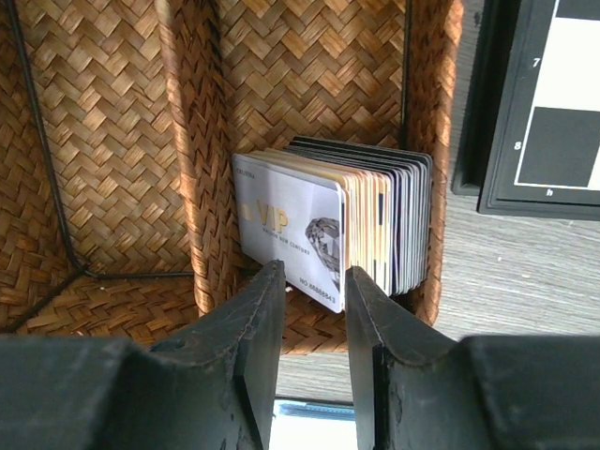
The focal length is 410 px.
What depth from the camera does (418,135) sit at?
178mm

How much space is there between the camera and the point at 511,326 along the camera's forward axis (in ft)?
0.835

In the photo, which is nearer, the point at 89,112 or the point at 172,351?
the point at 172,351

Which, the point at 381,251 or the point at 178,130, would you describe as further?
the point at 381,251

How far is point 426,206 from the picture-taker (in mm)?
156

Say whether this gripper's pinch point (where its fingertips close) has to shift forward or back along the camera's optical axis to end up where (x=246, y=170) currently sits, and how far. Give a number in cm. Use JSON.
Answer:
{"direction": "forward", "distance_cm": 5.6}

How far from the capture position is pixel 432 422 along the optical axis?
0.046 m

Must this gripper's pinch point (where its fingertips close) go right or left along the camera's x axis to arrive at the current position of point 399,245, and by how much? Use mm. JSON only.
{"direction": "right", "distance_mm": 35}

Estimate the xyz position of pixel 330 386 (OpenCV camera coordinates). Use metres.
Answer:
(0.021, 0.109, 0.272)

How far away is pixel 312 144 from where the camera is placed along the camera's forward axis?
201 mm

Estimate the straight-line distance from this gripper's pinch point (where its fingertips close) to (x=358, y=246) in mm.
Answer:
23

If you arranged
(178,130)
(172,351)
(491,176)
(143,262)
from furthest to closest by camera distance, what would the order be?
(143,262), (491,176), (178,130), (172,351)

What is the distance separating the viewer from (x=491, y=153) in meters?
0.180

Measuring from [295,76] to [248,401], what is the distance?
0.554ft

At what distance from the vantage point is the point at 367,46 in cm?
20.0

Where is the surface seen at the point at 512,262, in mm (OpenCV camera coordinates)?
(130, 23, 240)

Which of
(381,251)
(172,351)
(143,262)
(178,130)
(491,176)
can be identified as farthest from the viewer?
(143,262)

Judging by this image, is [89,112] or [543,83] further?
[89,112]

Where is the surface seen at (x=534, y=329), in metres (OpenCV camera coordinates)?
(0.154, 0.068, 0.255)

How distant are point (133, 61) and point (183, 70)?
0.081 m

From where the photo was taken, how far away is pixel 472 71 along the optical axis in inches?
7.98

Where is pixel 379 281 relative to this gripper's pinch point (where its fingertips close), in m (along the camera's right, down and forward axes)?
(0.028, 0.006, 0.017)

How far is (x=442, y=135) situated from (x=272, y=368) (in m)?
0.095

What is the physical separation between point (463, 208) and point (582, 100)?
0.260 feet

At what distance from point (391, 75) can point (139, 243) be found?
0.547ft

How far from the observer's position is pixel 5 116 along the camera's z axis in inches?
7.58

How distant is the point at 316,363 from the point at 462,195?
5.56 inches
